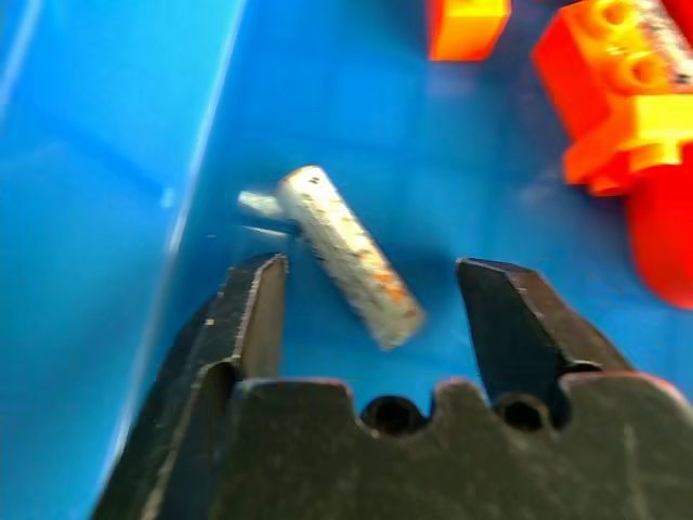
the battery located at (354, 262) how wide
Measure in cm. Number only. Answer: 1.4
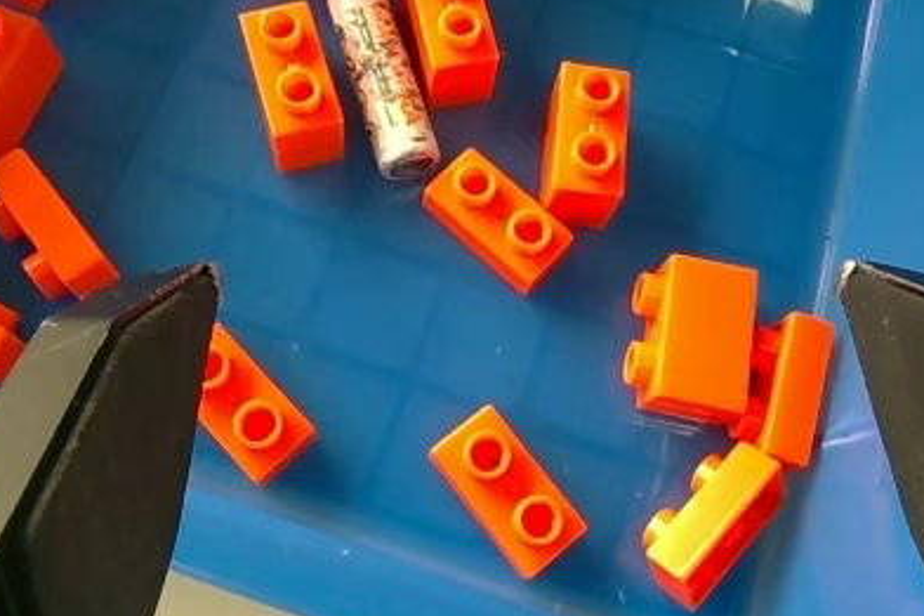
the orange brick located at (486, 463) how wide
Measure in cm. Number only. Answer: 1.5
